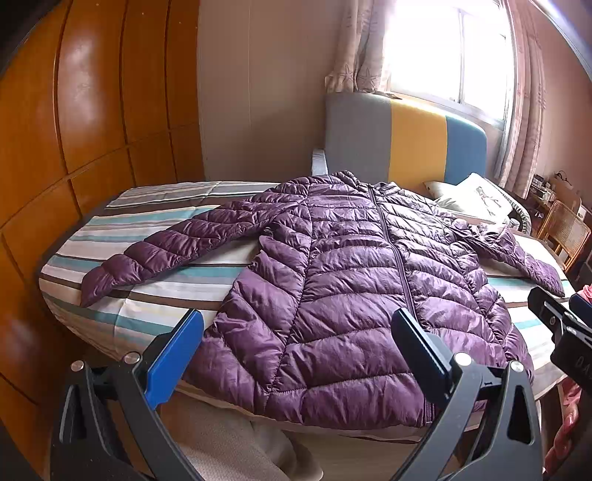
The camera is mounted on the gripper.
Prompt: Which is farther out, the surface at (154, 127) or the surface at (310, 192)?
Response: Of the surface at (154, 127) and the surface at (310, 192), the more remote from the camera is the surface at (154, 127).

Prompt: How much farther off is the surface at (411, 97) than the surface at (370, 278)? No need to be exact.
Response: The front-to-back separation from the surface at (370, 278) back to the surface at (411, 97) is 0.88 m.

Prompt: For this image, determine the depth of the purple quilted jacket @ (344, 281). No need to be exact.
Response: The purple quilted jacket @ (344, 281) is at a depth of 0.29 m.

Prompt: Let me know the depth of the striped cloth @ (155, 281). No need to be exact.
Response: The estimated depth of the striped cloth @ (155, 281) from the camera is 0.33 m.

